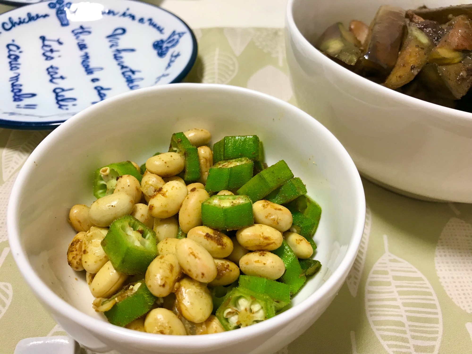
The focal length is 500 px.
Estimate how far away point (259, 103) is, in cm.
20.5
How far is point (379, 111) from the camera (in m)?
0.19
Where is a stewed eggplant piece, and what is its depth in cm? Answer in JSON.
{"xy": [339, 44], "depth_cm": 22.8}
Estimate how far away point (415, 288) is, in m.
0.20
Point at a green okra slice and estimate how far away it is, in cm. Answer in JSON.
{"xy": [129, 245], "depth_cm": 16.9}
